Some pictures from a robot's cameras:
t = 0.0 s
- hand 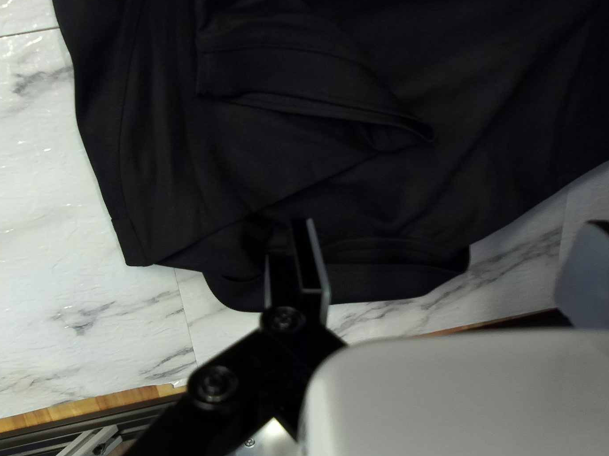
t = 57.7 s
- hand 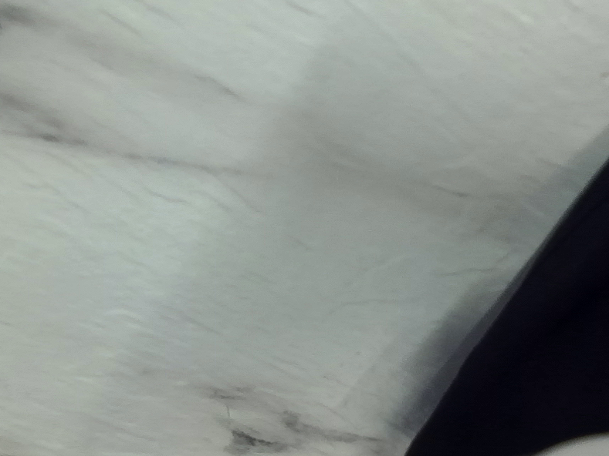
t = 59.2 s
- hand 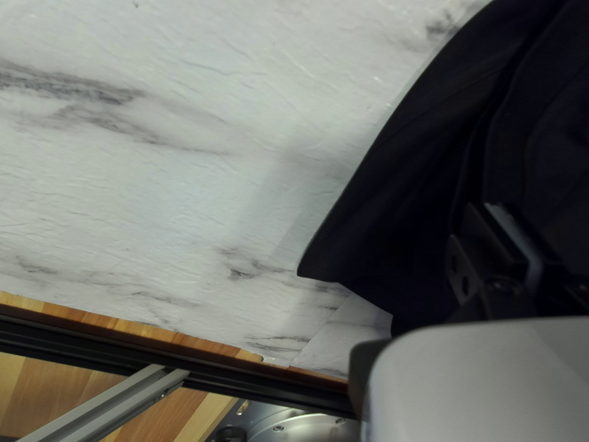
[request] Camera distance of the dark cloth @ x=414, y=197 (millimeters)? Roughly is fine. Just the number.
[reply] 236
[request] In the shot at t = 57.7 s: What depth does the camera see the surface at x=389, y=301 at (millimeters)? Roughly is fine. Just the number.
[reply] 189
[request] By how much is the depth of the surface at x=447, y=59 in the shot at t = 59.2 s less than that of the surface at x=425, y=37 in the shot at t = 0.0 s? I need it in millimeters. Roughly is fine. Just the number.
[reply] 110
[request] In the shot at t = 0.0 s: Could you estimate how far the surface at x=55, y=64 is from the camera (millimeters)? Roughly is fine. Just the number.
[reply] 264
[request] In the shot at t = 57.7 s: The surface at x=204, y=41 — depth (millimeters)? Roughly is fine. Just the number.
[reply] 151
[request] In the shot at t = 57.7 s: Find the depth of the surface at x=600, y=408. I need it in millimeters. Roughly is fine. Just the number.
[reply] 183
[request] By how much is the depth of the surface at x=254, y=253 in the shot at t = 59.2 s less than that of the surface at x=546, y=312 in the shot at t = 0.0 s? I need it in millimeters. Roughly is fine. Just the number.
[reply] 172
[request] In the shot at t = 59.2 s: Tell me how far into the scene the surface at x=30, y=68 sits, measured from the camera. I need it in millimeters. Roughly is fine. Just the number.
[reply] 189
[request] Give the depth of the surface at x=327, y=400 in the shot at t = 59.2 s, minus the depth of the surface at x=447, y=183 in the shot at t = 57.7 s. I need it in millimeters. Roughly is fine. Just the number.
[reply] 205
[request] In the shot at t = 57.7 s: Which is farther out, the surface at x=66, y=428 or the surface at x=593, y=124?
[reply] surface at x=66, y=428
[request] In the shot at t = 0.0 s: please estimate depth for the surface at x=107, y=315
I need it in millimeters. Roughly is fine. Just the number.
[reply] 335
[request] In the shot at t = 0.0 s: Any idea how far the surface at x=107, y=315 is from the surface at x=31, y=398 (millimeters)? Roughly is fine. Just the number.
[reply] 100
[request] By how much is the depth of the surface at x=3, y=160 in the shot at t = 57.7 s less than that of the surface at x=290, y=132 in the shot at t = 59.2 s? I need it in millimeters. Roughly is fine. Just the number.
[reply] 55
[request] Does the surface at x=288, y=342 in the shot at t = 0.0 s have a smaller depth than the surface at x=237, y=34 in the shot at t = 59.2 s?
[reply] Yes.
